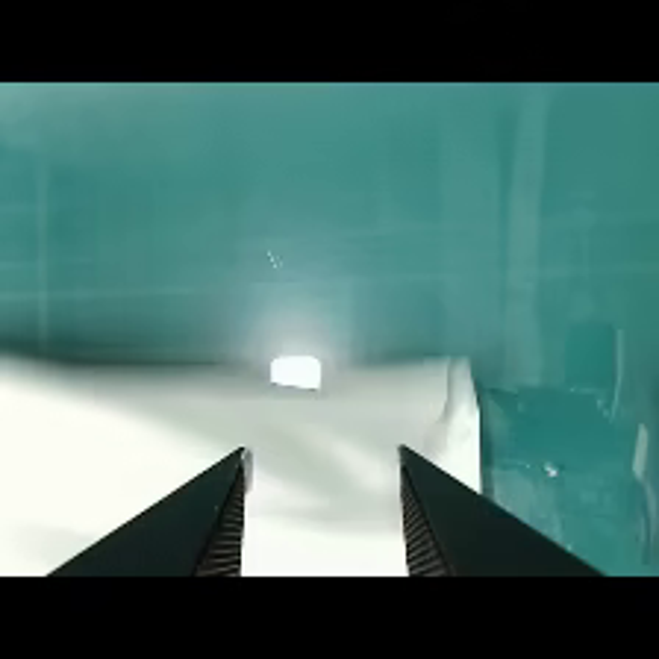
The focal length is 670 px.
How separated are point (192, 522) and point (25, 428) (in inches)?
10.81

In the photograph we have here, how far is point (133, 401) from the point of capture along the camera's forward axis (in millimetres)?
347

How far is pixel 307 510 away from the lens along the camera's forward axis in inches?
12.77

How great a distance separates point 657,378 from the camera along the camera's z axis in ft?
0.900

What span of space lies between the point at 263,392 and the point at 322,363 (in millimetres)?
32

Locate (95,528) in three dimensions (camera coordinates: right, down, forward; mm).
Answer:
(-100, 85, 353)

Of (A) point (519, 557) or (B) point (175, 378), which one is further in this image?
(B) point (175, 378)

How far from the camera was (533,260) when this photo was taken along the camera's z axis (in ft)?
0.950

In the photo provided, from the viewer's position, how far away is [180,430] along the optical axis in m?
0.337

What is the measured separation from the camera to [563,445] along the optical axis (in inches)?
11.32

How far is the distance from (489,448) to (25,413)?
0.243 metres

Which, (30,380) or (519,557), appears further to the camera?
(30,380)

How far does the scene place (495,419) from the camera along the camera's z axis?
29.7 cm

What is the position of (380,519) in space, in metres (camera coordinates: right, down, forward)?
(0.044, 0.071, 0.313)

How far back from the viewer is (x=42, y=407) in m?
0.364

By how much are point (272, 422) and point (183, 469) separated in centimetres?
5.2

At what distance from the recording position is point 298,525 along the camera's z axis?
12.87 inches

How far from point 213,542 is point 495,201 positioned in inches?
8.69

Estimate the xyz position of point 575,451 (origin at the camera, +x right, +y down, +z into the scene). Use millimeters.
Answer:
(122, 36, 286)

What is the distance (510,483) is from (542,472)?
14 mm

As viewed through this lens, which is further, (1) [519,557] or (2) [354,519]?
(2) [354,519]
